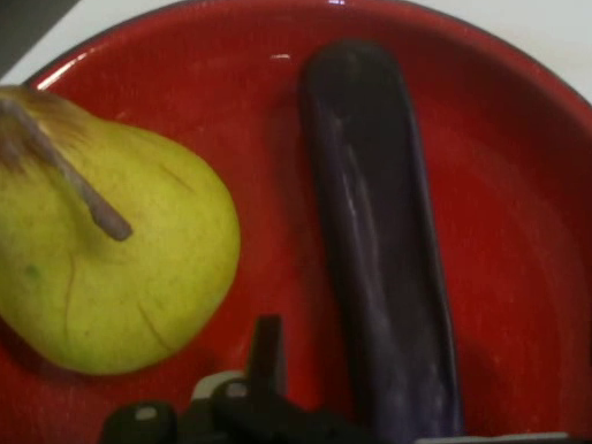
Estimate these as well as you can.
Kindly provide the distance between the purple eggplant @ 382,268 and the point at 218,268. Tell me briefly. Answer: 51 millimeters or so.
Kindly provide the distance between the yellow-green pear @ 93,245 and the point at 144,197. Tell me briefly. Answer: 18 millimeters or so.
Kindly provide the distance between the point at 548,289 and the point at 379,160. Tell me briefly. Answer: 77 millimeters or so.
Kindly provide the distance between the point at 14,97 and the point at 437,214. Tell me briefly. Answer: 152 millimeters or so.
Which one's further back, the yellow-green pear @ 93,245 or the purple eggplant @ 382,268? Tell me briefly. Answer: The purple eggplant is farther.
